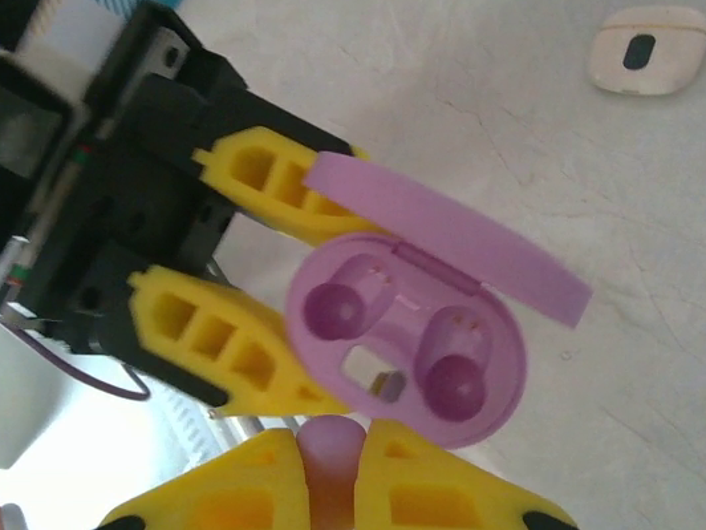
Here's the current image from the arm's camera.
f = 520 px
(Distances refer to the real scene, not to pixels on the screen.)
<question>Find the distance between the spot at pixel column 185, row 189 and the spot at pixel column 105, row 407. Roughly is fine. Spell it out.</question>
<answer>Forty-six centimetres</answer>
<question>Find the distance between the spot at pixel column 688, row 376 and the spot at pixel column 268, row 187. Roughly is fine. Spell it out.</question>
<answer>Twenty-five centimetres</answer>
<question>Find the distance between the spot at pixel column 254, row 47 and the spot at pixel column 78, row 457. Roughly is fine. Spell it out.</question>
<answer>Forty-six centimetres</answer>
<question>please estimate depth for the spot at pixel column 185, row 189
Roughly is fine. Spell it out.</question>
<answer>Sixteen centimetres</answer>
